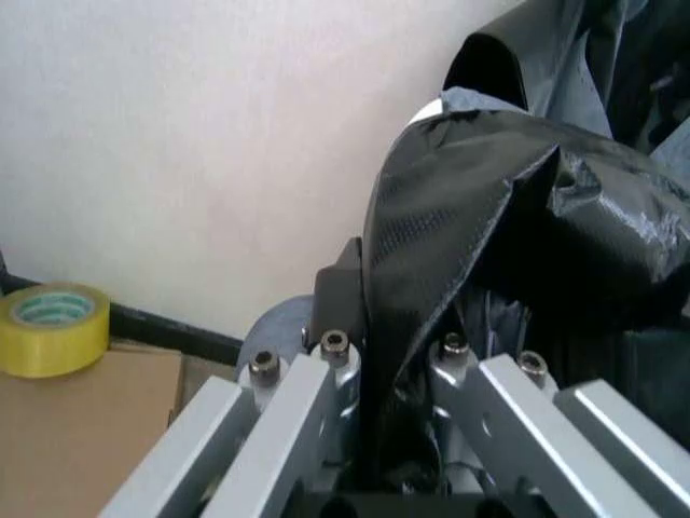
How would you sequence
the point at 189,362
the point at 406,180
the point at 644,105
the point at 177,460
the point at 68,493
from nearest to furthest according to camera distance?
1. the point at 177,460
2. the point at 406,180
3. the point at 644,105
4. the point at 68,493
5. the point at 189,362

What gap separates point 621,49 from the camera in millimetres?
284

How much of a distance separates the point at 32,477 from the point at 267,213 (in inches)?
12.59

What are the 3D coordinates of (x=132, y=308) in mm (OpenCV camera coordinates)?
(-305, 51, 506)

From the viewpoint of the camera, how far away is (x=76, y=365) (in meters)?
0.427

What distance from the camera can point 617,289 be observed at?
0.356 feet

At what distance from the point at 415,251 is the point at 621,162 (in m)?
0.073

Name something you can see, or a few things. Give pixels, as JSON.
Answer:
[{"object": "bag", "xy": [465, 239]}]

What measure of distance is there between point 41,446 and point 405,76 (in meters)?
0.487

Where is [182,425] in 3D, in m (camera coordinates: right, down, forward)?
(-0.031, 0.024, 0.068)

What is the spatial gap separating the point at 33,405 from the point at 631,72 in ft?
2.142

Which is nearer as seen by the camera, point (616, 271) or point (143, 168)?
point (616, 271)

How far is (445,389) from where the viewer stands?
0.089 m

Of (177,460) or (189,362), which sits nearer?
(177,460)

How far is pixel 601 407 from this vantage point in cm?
7.0

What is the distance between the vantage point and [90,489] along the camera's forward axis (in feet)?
1.221

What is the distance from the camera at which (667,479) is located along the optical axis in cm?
5.9

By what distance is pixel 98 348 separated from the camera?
1.483ft
